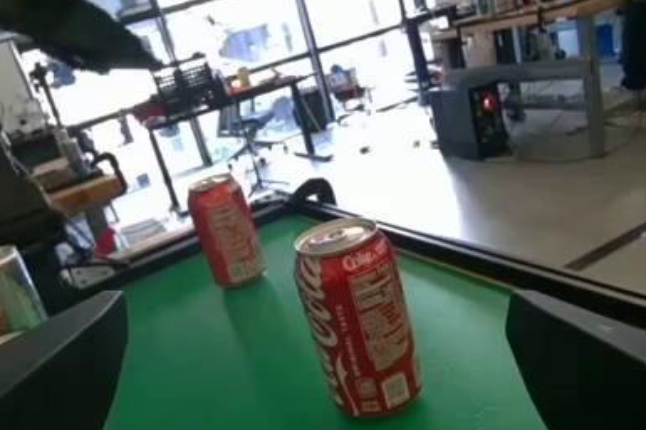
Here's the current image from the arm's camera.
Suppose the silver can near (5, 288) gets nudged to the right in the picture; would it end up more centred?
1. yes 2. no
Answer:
1
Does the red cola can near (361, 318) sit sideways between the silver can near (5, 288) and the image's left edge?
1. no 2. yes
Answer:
1
